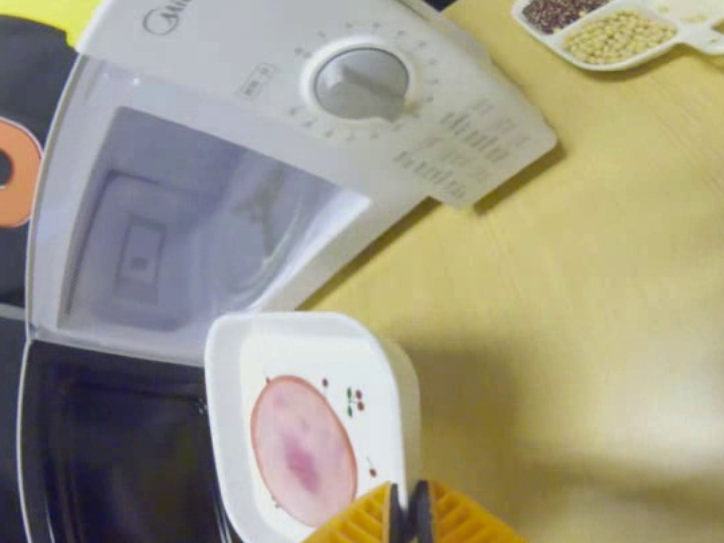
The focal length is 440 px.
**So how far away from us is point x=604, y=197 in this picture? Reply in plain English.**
Measured from the camera, point x=604, y=197 is 20.5cm away.

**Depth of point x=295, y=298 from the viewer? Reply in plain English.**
The camera is separated from point x=295, y=298 by 38.2cm.

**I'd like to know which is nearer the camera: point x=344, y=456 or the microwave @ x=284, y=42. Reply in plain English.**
In the comparison between point x=344, y=456 and the microwave @ x=284, y=42, the closer to the camera is the microwave @ x=284, y=42.

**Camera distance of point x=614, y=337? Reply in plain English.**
The camera depth at point x=614, y=337 is 17.9cm.

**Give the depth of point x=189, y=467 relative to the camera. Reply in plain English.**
The camera is separated from point x=189, y=467 by 35.6cm.

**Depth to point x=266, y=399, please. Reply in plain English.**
The distance between the lens and point x=266, y=399 is 20.6cm.

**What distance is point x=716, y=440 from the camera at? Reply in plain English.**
The estimated depth of point x=716, y=440 from the camera is 12.3cm.

